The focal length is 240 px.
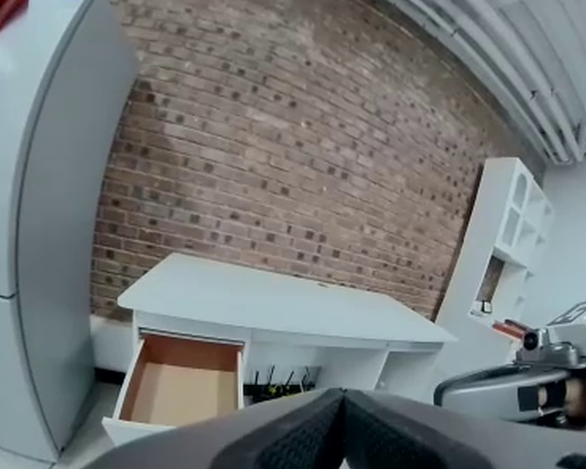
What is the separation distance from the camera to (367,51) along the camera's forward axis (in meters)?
1.214

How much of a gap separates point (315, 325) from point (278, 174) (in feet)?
2.502

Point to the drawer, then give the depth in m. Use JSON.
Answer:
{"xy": [178, 382], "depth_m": 0.612}

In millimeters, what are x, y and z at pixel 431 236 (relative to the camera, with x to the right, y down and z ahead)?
(936, -12, 1469)

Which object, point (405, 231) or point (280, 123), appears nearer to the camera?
point (280, 123)

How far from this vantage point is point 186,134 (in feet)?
3.479

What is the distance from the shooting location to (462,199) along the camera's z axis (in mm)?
1513

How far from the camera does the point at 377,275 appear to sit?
1.395 meters

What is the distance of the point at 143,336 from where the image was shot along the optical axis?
1.991 ft

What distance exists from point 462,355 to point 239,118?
6.203 ft

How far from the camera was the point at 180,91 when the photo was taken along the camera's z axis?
102.8 cm

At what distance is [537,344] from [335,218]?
1.164 metres

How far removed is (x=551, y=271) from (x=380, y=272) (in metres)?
1.867

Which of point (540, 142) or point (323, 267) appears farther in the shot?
point (540, 142)

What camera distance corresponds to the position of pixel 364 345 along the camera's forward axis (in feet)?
2.354

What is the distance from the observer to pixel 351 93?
122.2 cm

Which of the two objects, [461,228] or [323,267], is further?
[461,228]

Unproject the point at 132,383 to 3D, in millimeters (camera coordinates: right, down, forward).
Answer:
(-421, 349, 494)
